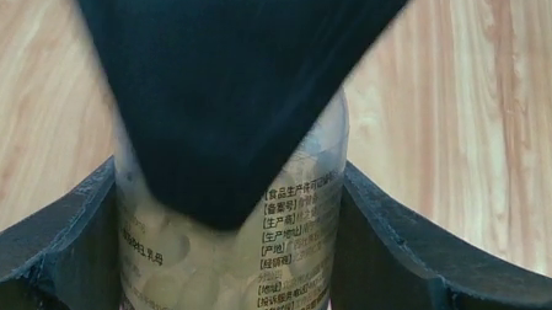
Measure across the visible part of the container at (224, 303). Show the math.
Actual size ≈ 4.5 cm
Edges: (121, 242), (333, 242)
Size in pixels = 333 - 121 = 212 px
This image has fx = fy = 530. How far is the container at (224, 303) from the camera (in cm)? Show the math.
Distance from the camera = focal length · actual size / size in pixels = 530 · 4.5 / 212 = 11.2 cm
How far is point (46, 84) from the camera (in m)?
0.457
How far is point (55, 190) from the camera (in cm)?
40.7
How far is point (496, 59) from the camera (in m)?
0.426
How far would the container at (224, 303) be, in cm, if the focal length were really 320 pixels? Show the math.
Distance from the camera = focal length · actual size / size in pixels = 320 · 4.5 / 212 = 6.8 cm
